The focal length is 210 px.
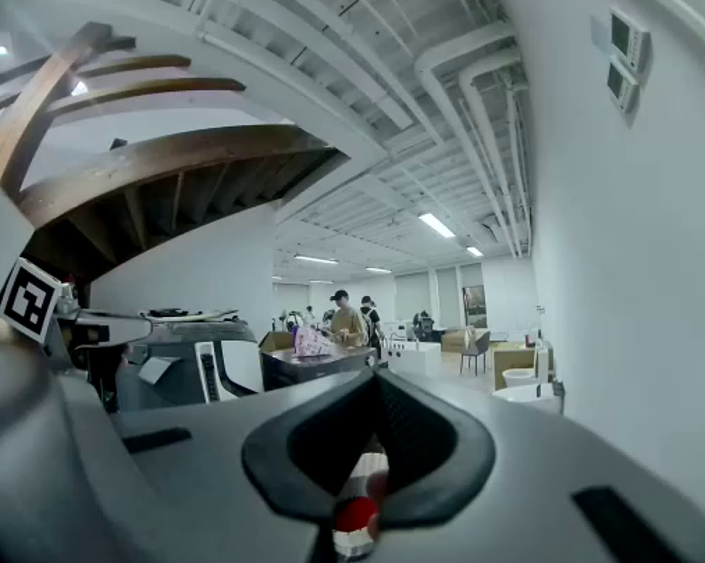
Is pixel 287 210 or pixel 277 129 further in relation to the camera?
pixel 287 210

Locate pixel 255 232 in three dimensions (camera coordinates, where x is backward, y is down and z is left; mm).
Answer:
(-2328, -555, 1143)

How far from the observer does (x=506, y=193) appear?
178.5 cm

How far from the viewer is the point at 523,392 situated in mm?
1486

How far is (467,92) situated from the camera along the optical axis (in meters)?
0.778

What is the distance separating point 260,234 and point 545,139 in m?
2.739

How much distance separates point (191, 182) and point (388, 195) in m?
2.043

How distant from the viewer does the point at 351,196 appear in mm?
2725

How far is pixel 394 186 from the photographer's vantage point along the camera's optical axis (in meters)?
2.460

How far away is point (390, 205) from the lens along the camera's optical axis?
8.312ft

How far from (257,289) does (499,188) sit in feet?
9.783

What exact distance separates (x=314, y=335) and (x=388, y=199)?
1887mm

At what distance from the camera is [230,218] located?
6.777ft

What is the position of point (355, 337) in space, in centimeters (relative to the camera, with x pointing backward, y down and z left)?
(-271.8, 73.1, -3.0)

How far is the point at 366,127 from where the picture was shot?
4.528ft

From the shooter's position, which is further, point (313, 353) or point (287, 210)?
point (287, 210)

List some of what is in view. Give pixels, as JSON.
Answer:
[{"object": "red garment", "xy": [355, 516]}]

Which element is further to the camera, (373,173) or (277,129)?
(373,173)
